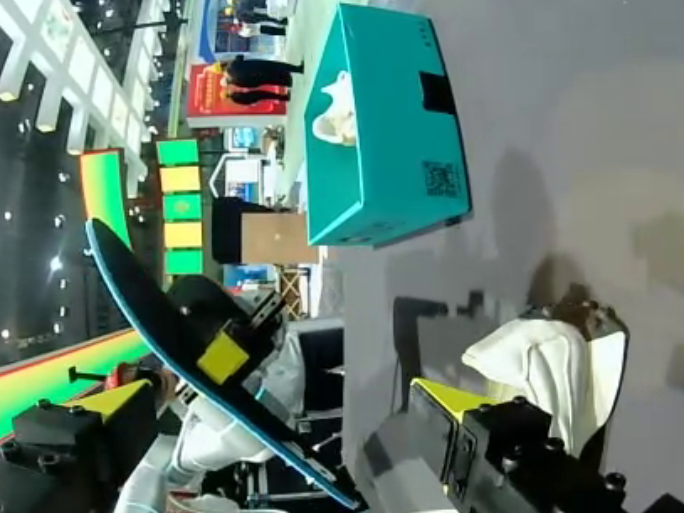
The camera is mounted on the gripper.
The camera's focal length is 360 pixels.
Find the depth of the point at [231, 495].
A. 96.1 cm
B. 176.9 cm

B.

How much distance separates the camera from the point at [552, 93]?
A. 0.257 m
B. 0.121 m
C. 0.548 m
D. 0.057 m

A.

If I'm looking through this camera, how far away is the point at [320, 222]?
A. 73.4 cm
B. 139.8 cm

A.

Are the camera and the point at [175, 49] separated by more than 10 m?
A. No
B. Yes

A.

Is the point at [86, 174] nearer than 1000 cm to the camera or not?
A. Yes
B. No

A.

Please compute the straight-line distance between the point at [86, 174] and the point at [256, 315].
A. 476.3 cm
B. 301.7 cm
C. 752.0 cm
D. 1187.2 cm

C.

